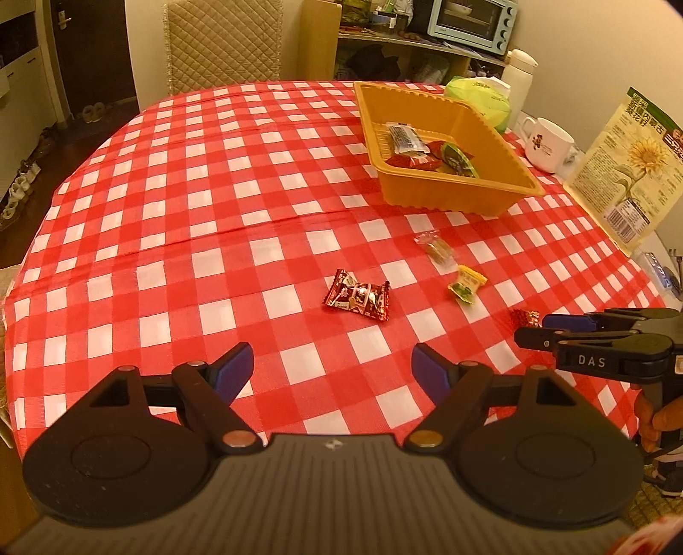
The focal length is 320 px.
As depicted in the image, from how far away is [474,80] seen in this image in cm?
49.3

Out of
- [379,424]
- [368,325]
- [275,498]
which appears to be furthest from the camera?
[368,325]

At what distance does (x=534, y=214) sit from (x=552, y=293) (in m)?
0.143

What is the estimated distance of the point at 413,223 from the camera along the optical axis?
337 mm

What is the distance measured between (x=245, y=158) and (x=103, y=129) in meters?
2.502

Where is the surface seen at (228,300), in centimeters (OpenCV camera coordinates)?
(-8.8, 2.6, 25.7)

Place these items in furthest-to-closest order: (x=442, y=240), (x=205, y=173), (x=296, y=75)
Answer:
(x=296, y=75), (x=205, y=173), (x=442, y=240)

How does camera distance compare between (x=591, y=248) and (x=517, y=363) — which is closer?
(x=517, y=363)

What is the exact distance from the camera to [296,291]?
270mm

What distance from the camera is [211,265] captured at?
10.74 inches

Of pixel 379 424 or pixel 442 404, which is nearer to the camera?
pixel 442 404

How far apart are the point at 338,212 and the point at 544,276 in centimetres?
25.5

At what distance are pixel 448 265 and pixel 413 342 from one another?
3.97 inches

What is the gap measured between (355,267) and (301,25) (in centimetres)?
130.7

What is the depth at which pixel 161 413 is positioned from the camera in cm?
18.7

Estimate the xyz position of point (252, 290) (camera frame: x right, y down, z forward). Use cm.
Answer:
(-6.9, 1.8, 26.6)

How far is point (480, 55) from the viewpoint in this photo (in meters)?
1.046

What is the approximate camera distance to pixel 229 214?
32.1 cm

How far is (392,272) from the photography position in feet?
0.969

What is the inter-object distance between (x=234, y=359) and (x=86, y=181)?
0.418 meters

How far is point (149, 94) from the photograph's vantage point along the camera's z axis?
3.493 ft

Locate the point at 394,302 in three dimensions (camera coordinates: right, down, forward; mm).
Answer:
(54, 29, 276)

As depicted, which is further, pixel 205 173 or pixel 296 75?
pixel 296 75
